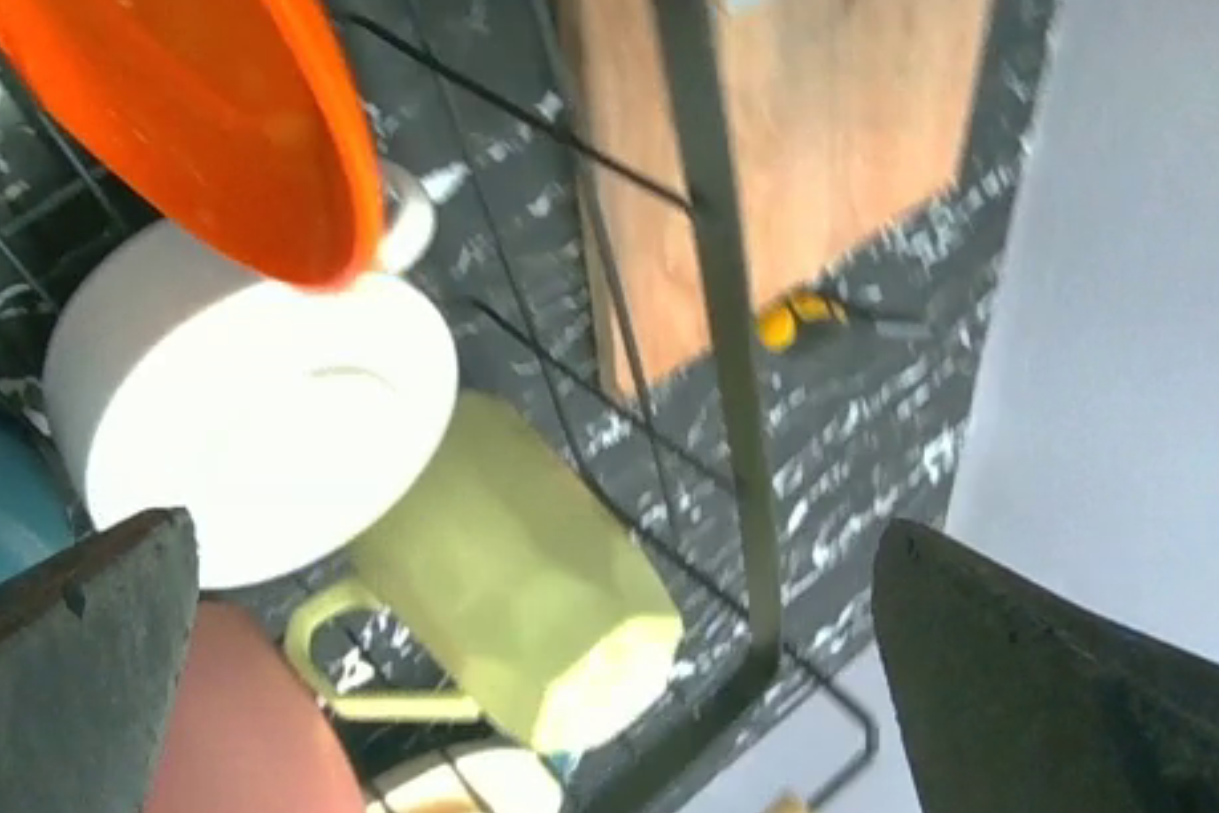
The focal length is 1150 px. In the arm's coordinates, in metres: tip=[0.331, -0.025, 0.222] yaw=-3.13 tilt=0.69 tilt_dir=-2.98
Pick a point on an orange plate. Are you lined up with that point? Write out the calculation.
Orange plate: at (205, 136)
Spot straight below the gripper: (67, 82)
Gap right in the picture ≈ 0.015 m
Gap up in the picture ≈ -0.004 m
Picture right, in the arm's axes = (cos(yaw), sin(yaw)) = (cos(-3.13), sin(-3.13)) = (-1.000, -0.012)
Picture up, in the arm's axes = (-sin(yaw), cos(yaw)) = (0.012, -1.000)
Move = gap right × picture right + gap up × picture up = 0.015 × (-1.000, -0.012) + (-0.004) × (0.012, -1.000) = (-0.015, 0.004) m
New position = tip + move = (0.331, -0.025) + (-0.015, 0.004) = (0.316, -0.021) m
Distance to move = √((-0.015)² + 0.004²) = 0.016 m
Lined up (within 0.02 m)? 0.016 < 0.02, so yes
